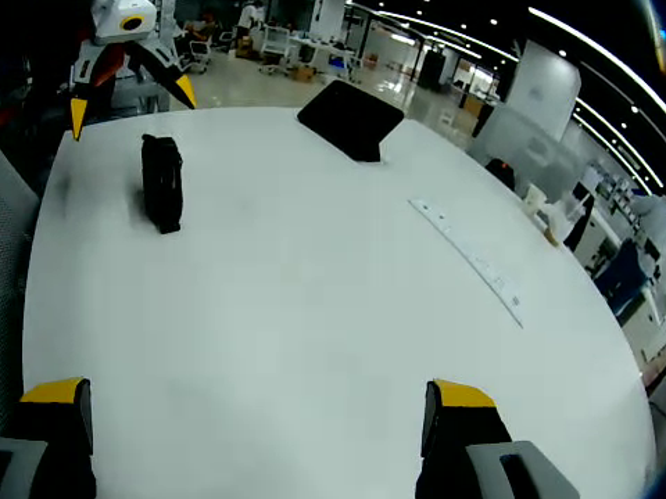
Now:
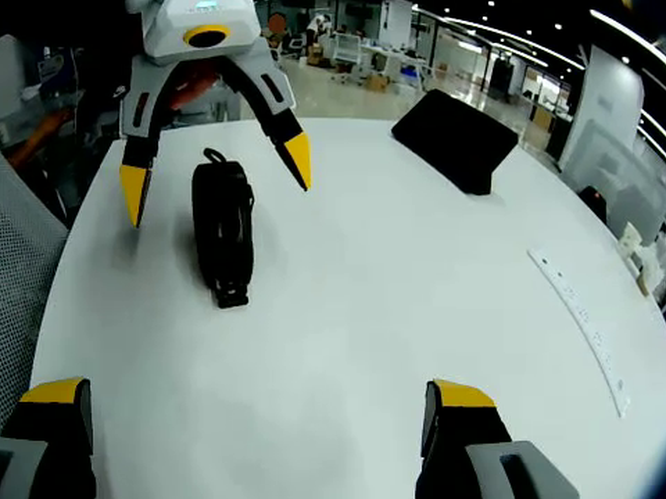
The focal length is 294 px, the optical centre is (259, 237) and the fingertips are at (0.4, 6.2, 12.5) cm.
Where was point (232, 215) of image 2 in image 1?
[168, 169]
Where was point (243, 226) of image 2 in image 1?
[175, 177]
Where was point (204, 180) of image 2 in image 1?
[151, 149]
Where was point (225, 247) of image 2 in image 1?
[164, 191]
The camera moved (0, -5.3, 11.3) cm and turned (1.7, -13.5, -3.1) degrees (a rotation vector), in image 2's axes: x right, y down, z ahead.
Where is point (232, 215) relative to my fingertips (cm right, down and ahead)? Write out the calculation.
Match in image 1: (168, 169)
Lens distortion: too large to triangulate
Depth by eye ≈ 22.6 cm
Right of the camera = (x - centre x) * depth / focal length = (232 - 259) * 22.6 / 294 = -2.1 cm
Down from the camera = (y - centre y) * depth / focal length = (215 - 237) * 22.6 / 294 = -1.7 cm
From the fingertips = (right, down, depth) - fingertips = (-2.1, -1.7, 22.6) - (0.4, 6.2, 12.5) = (-2.5, -7.9, 10.1) cm
Between the fingers? no
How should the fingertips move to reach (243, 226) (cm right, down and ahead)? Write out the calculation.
Match in image 1: (175, 177)
Lens distortion: too large to triangulate
Depth by eye ≈ 22.7 cm
Right of the camera = (x - centre x) * depth / focal length = (243 - 259) * 22.7 / 294 = -1.2 cm
Down from the camera = (y - centre y) * depth / focal length = (226 - 237) * 22.7 / 294 = -0.8 cm
From the fingertips = (right, down, depth) - fingertips = (-1.2, -0.8, 22.7) - (0.4, 6.2, 12.5) = (-1.6, -7.0, 10.2) cm
Between the fingers? no
